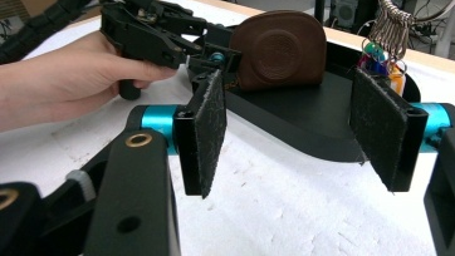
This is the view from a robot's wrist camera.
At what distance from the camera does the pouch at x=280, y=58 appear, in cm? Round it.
29 centimeters from the camera.

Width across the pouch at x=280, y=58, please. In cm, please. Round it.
Just about 9 centimeters.

